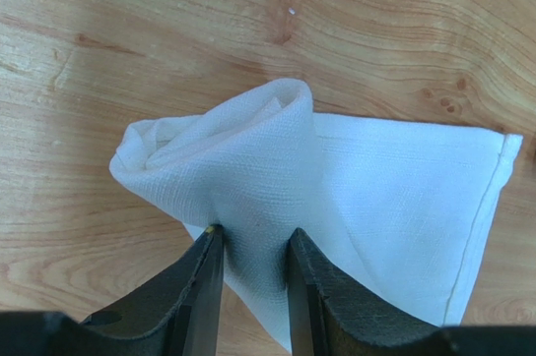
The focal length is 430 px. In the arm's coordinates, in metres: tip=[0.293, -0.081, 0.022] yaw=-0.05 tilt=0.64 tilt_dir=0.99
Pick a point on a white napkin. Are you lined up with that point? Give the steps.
White napkin: pixel (261, 167)
Going straight down, the gripper lands at: (254, 236)
Offset right in the picture ≈ 0.001 m
Offset up in the picture ≈ 0.027 m
Picture right, in the arm's axes = (cos(yaw), sin(yaw)) = (cos(-0.05), sin(-0.05)) = (0.999, -0.050)
Picture up, in the arm's axes = (-sin(yaw), cos(yaw)) = (0.050, 0.999)
Move = offset right * picture right + offset up * picture up = 0.001 * (0.999, -0.050) + 0.027 * (0.050, 0.999) = (0.002, 0.027) m
New position = tip + move = (0.293, -0.081) + (0.002, 0.027) = (0.295, -0.054) m
Distance to move = sqrt(0.002^2 + 0.027^2) = 0.027 m
Lined up (within 0.02 m)? 0.027 >= 0.02, so no
